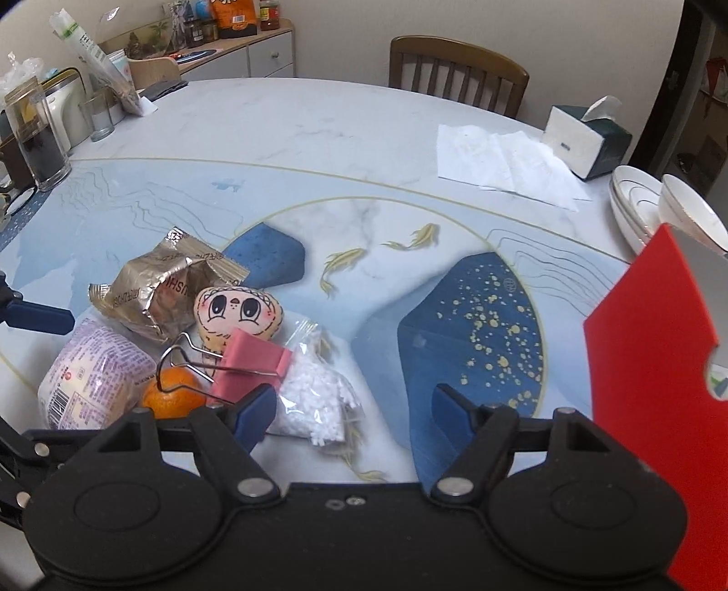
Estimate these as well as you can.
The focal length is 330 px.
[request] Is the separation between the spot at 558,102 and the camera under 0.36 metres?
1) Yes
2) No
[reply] 2
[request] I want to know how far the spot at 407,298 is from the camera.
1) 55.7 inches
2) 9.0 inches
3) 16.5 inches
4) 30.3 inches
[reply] 2
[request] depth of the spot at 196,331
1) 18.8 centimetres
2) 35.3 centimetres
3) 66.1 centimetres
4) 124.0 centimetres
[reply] 1
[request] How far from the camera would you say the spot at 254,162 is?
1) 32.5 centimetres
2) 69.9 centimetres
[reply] 1
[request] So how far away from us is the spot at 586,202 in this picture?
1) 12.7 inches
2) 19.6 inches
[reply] 1
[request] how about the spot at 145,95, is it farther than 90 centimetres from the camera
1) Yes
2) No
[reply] 2
